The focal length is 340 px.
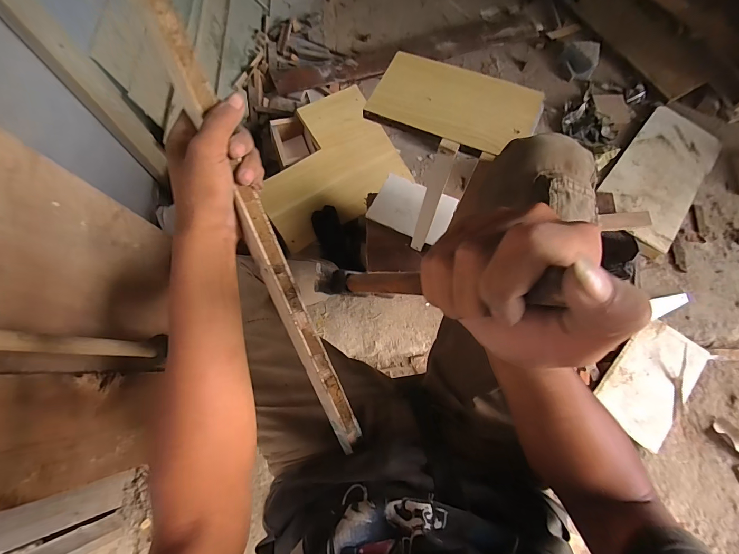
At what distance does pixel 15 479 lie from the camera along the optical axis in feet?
1.528

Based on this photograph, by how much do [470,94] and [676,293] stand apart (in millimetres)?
968

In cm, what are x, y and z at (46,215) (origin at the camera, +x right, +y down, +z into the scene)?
(-56.4, -10.8, 58.9)

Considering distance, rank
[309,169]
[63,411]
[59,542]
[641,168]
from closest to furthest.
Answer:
1. [63,411]
2. [59,542]
3. [309,169]
4. [641,168]

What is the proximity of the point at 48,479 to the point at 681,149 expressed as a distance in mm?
1848

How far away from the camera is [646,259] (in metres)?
1.054

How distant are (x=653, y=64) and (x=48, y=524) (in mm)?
2231

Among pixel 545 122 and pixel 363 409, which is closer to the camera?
pixel 363 409

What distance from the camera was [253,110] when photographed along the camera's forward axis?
119.0 centimetres

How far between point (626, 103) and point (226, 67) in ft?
4.824

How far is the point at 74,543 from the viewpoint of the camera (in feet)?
2.296

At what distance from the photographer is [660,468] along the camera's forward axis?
0.890 metres

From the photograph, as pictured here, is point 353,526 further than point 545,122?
No

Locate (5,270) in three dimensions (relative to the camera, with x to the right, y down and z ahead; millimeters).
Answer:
(-559, -9, 517)

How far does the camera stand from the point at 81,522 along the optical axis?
2.391 ft

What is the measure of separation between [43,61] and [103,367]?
1.978ft

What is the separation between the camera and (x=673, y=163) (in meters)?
1.155

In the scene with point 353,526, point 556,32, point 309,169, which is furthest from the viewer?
point 556,32

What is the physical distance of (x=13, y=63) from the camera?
1.980 ft

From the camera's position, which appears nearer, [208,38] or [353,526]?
[353,526]

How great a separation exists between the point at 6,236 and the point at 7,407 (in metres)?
0.258

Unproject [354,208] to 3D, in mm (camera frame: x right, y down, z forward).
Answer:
(-44, -210, 1028)

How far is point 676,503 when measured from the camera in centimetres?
87.9
